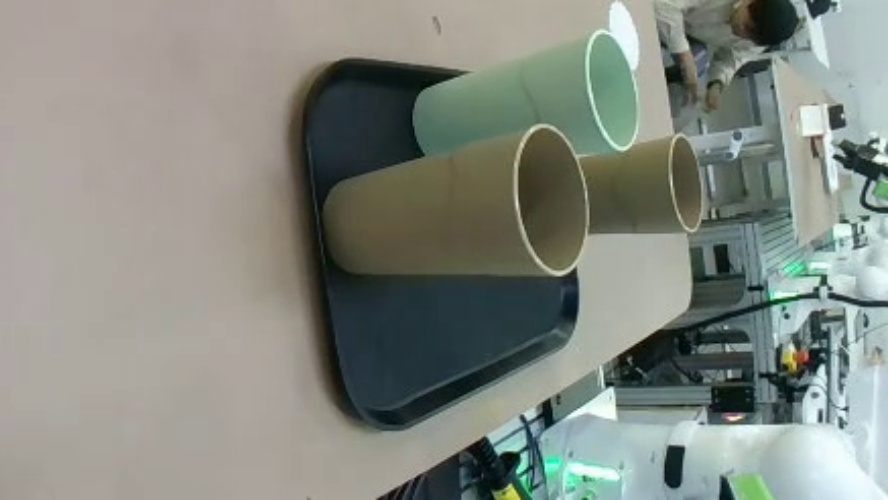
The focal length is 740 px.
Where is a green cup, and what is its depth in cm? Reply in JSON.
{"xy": [576, 86], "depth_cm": 47.8}
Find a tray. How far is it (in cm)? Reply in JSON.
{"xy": [417, 344], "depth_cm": 54.9}
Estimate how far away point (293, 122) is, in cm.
46.7
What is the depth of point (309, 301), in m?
0.465
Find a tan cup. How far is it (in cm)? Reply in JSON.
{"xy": [494, 204], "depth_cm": 38.7}
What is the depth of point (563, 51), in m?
0.493
